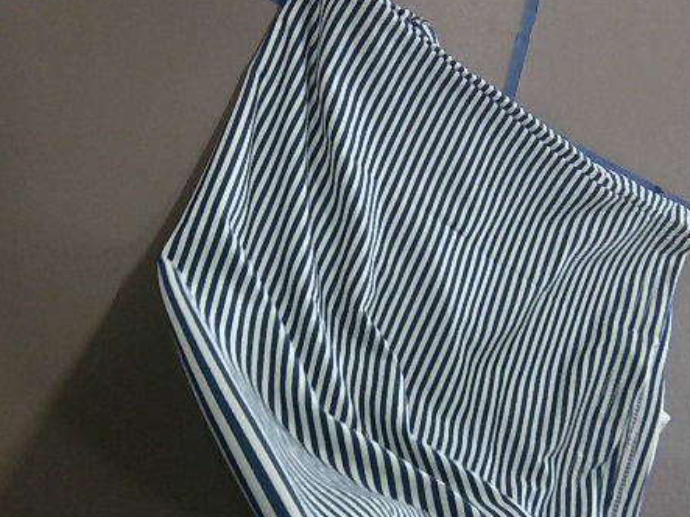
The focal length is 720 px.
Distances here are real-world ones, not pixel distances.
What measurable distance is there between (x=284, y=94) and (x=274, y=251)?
89 mm

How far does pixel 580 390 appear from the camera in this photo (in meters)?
0.442

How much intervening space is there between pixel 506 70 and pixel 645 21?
125 mm

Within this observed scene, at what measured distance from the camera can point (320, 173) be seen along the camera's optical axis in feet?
1.306

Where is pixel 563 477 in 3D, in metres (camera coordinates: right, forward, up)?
(0.127, 0.426, -0.128)

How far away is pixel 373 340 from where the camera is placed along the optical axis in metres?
0.391

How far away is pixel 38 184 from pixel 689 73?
0.438 metres

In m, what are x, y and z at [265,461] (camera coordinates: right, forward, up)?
(-0.027, 0.245, -0.070)

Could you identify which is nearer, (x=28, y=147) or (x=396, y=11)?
(x=28, y=147)

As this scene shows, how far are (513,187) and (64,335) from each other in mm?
269

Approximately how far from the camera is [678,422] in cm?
47.7

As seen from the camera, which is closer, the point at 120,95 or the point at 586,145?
the point at 120,95

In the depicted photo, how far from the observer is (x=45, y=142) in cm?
35.7

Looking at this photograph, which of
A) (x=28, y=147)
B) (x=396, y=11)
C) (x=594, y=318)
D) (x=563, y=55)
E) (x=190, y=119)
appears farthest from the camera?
(x=563, y=55)

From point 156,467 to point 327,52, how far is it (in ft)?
0.800

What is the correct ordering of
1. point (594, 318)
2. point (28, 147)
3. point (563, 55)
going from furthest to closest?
point (563, 55) > point (594, 318) > point (28, 147)

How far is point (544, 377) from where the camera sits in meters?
0.435

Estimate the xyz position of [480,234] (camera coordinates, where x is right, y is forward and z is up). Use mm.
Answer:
(79, 430, 14)

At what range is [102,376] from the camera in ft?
1.145

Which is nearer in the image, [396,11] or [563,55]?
[396,11]

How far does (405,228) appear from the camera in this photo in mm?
413

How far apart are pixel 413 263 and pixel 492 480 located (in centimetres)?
12.9

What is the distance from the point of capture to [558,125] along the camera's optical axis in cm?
47.9
